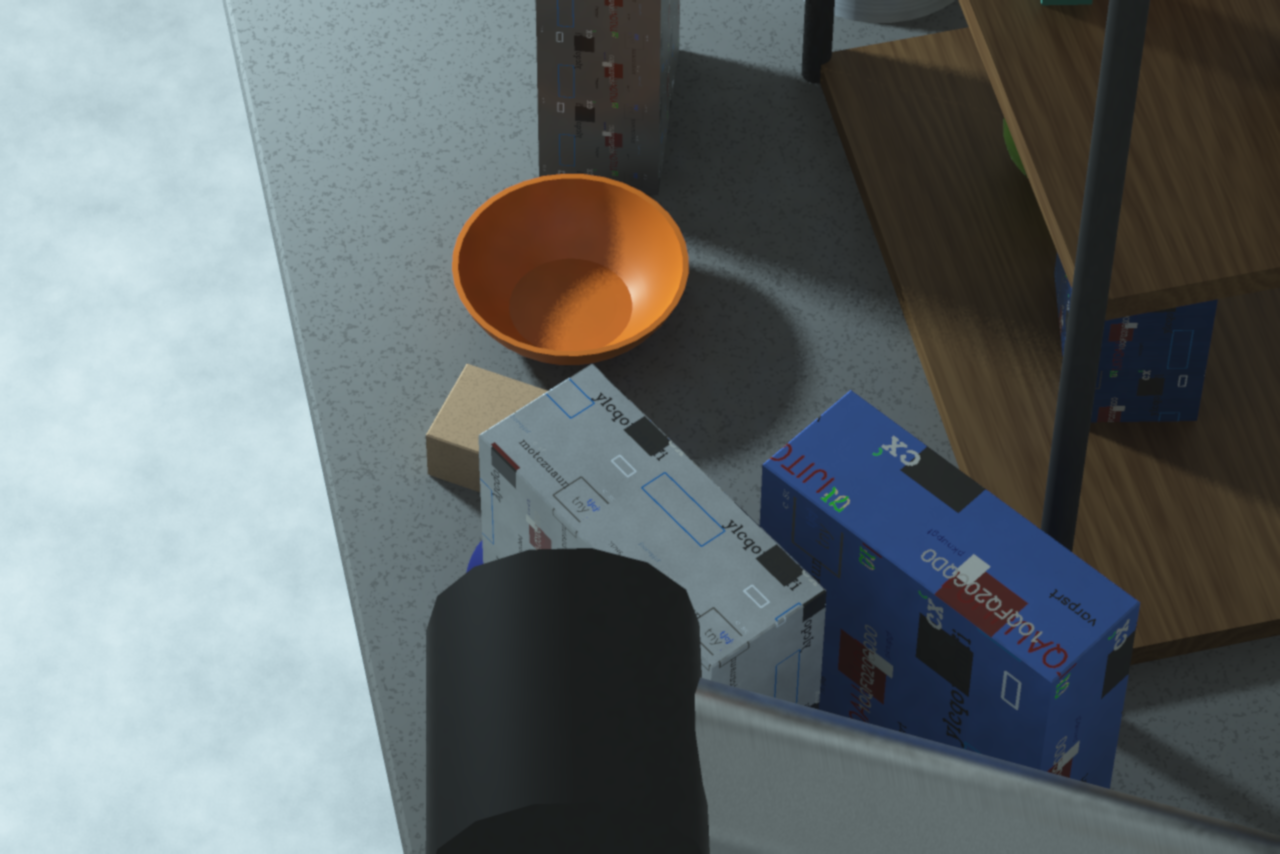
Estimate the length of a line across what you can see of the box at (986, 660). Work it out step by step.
True span ≈ 19.2 cm
Opposite edges: (761, 495), (1114, 754)
Span in the image = √((1114 - 761)² + (754 - 495)²) = 438 px
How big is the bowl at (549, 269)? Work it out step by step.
True span ≈ 11.6 cm
Opposite edges: (452, 269), (687, 269)
Span in the image = 687 - 452 = 235 px
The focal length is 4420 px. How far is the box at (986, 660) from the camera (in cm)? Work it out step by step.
Depth = focal length · true span / span in the image = 4420 · 19.2 / 438 = 193.8 cm
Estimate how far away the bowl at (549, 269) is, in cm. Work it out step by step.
Depth = focal length · true span / span in the image = 4420 · 11.6 / 235 = 218.2 cm
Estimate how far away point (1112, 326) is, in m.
2.087
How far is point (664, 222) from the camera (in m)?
2.195
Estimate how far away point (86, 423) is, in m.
3.019
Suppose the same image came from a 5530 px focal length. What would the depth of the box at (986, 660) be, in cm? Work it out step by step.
Depth = focal length · true span / span in the image = 5530 · 19.2 / 438 = 242.4 cm
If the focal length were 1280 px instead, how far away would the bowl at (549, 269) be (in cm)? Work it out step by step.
Depth = focal length · true span / span in the image = 1280 · 11.6 / 235 = 63.2 cm
